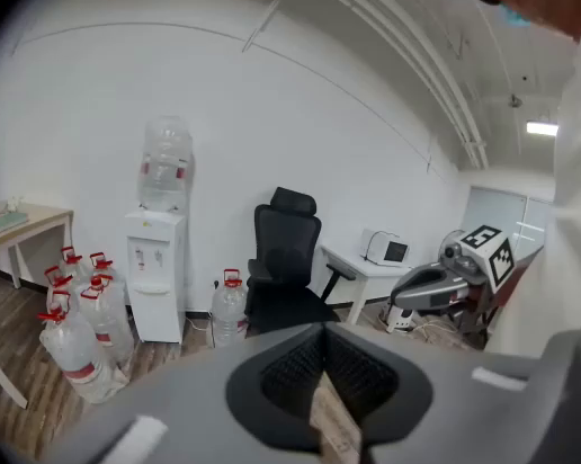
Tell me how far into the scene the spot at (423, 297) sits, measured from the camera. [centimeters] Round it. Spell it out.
seventeen centimetres
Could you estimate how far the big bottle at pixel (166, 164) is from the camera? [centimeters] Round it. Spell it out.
seventy-nine centimetres
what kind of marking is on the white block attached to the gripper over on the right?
It has black and white square fiducial-style markers on it.
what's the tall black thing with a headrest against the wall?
It's an office chair.
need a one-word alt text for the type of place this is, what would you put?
Office
